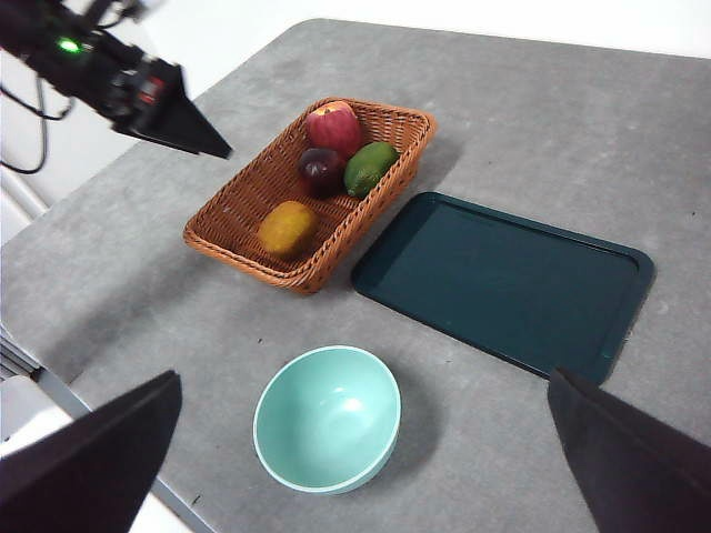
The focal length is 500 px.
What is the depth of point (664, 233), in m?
0.496
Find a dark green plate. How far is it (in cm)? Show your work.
Position in the image: (500, 278)
Edge pixels: (387, 224), (629, 331)
Size in the image = sqrt((629 - 387)^2 + (331 - 224)^2) = 265 px
Actual size: about 26.9 cm
Distance = focal length * actual size / size in the image = 500 * 26.9 / 265 = 50.8 cm
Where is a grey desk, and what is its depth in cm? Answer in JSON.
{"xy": [532, 110], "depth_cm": 66.3}
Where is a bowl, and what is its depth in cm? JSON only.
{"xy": [327, 420], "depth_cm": 43.9}
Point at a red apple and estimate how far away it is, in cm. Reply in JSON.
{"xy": [334, 127], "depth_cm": 61.8}
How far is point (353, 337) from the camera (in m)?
0.499
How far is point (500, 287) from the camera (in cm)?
49.2
